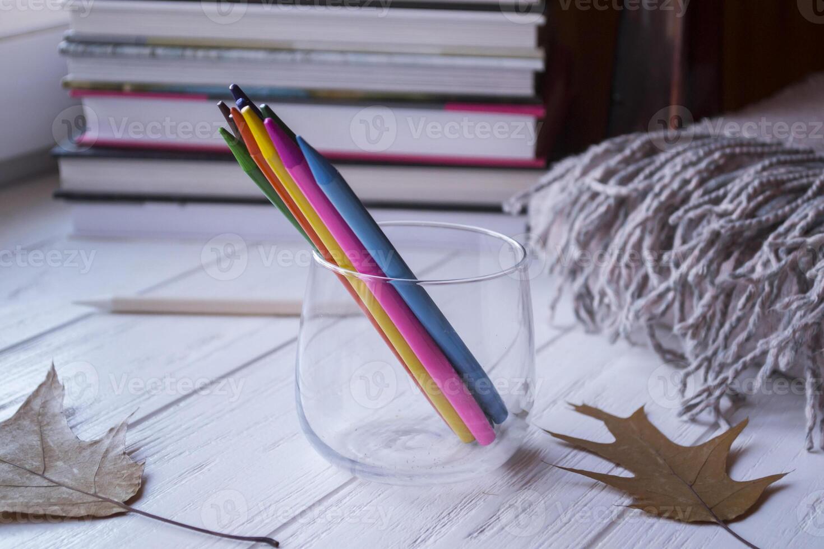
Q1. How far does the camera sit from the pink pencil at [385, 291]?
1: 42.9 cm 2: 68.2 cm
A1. 1

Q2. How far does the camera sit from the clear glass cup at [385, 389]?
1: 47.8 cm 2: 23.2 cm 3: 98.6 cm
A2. 1

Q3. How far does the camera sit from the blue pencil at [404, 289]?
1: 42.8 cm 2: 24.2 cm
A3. 1

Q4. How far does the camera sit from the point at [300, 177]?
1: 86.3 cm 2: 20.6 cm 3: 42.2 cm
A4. 3

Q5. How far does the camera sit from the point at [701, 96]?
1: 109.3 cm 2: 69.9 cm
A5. 2

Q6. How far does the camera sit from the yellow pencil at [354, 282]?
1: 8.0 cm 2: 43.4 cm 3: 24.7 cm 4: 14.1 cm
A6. 2

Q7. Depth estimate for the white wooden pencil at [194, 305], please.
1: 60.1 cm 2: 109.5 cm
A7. 1

